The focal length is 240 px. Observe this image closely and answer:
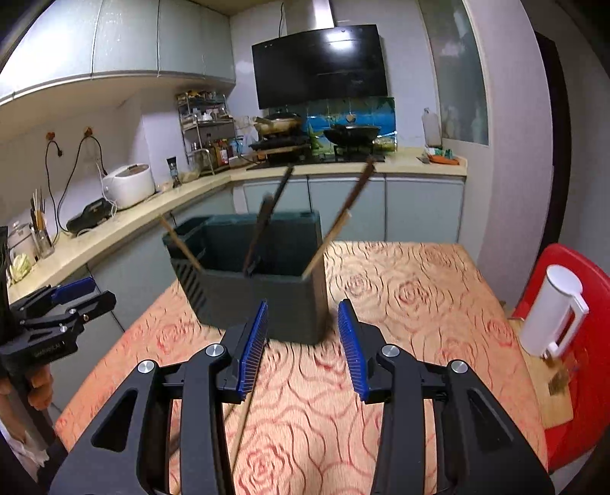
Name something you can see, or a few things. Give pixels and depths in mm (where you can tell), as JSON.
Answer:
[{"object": "loose chopstick", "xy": [243, 422], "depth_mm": 205}, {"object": "white jug", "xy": [552, 315]}, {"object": "red stool", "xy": [580, 361]}]

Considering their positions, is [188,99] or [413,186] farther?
[188,99]

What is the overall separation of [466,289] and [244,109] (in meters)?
1.798

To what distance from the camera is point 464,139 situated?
0.832m

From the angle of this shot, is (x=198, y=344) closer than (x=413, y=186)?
Yes

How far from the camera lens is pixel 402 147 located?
1361 millimetres

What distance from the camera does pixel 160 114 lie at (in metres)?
1.055

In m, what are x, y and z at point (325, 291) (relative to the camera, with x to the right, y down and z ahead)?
(0.031, 0.059, 0.323)

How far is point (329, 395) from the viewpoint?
23.1 centimetres

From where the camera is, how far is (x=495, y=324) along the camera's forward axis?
0.841 feet

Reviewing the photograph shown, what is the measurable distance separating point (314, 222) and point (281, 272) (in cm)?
8.5

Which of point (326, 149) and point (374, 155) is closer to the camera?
point (374, 155)

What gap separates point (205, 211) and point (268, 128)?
1.923 feet

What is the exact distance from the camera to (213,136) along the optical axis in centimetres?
140.7

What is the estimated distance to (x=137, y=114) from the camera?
92.9 centimetres

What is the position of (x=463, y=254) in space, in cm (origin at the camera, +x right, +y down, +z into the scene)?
(35.6, 1.1, 43.6)

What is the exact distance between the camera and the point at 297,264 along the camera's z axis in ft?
0.958

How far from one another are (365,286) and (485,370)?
0.828 ft
